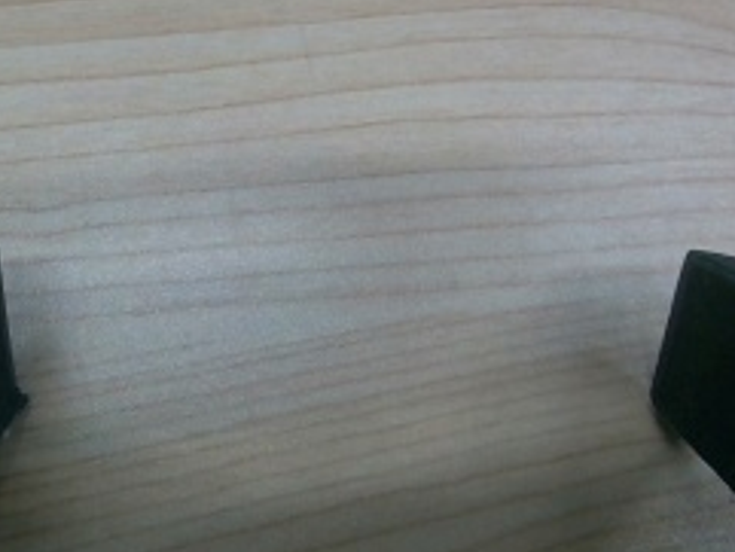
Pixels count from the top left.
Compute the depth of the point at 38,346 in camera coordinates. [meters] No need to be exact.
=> 0.10 m
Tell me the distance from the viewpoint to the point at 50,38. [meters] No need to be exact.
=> 0.12 m
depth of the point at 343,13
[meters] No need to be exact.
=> 0.13 m
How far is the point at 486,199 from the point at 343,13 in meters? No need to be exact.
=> 0.05 m
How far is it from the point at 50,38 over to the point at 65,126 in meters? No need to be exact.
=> 0.02 m
